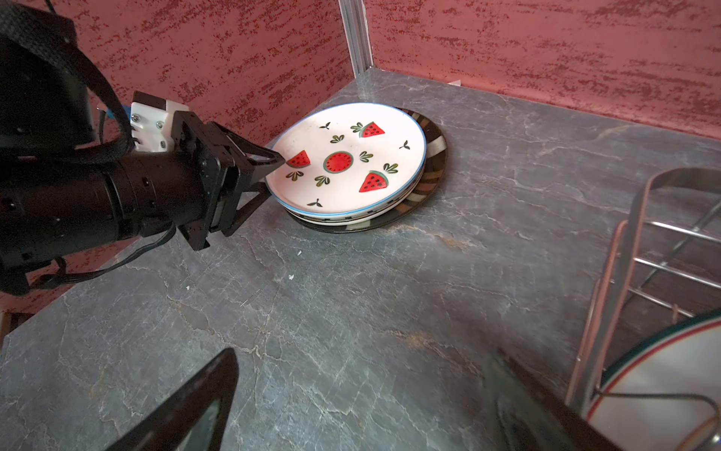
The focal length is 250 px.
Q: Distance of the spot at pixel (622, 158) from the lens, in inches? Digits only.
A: 10.7
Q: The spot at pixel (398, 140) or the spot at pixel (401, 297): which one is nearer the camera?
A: spot at pixel (401, 297)
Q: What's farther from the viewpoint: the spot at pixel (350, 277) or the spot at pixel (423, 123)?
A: spot at pixel (423, 123)
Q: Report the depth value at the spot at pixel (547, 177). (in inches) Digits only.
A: 11.1
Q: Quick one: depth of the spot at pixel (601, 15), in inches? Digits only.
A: 11.1
